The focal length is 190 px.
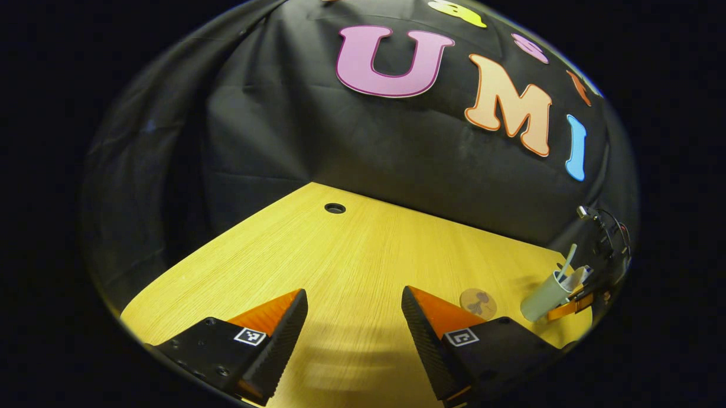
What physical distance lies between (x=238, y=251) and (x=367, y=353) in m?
0.262

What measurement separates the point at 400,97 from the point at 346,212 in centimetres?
36.7

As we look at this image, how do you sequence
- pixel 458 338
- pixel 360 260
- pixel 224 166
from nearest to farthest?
pixel 458 338
pixel 360 260
pixel 224 166

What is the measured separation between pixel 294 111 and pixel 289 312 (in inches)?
22.11

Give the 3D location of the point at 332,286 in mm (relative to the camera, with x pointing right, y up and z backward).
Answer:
(-42, -132, -242)

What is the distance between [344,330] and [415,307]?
0.128 metres

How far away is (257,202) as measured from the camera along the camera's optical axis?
0.572 m

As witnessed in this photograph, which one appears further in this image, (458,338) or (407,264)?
(407,264)

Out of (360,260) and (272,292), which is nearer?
(272,292)

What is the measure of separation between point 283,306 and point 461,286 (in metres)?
0.293

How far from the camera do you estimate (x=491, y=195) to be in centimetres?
49.1

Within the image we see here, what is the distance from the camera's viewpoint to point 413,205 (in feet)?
1.833

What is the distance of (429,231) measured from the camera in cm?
44.4

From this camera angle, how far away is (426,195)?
537 mm

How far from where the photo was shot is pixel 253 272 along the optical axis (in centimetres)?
22.9

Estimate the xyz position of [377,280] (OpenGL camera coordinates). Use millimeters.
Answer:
(23, -131, -266)

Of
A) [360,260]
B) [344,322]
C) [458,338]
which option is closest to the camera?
[458,338]

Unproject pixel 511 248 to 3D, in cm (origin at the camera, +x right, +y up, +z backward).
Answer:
(46.6, -14.9, -44.0)

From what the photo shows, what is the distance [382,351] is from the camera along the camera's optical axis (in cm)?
15.3

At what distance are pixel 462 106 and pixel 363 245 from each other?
47.3cm

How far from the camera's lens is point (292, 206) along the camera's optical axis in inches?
16.99

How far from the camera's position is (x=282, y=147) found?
0.512 m

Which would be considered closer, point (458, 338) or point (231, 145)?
point (458, 338)
